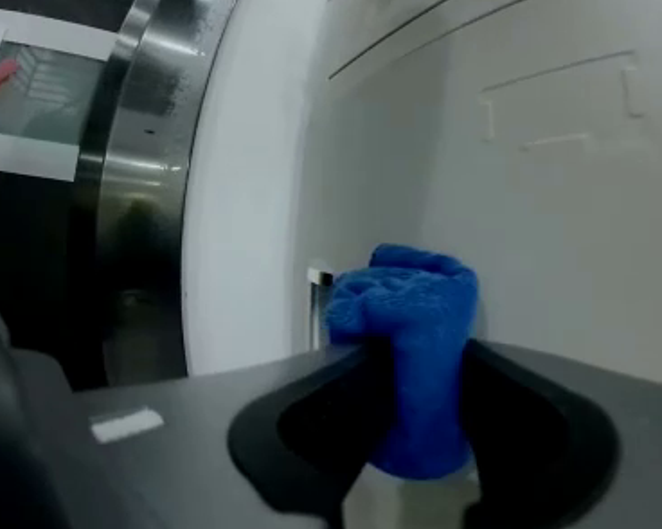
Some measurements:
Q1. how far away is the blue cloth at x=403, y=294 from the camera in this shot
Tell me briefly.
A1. Approximately 10.2 centimeters.

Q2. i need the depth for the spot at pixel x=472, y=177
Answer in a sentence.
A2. I'd estimate 10.4 centimeters.

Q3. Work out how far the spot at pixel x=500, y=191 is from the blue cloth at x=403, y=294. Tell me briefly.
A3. ~5.8 centimeters

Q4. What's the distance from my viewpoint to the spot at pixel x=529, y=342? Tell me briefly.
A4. Depth: 8.5 centimeters.

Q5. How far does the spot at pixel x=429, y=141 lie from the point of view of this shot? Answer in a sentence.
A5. Its depth is about 12.6 centimeters.

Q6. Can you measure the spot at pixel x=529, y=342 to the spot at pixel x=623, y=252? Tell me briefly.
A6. roughly 4.8 centimeters

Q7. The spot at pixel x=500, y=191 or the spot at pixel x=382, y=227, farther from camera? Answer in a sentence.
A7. The spot at pixel x=382, y=227 is the farther one.

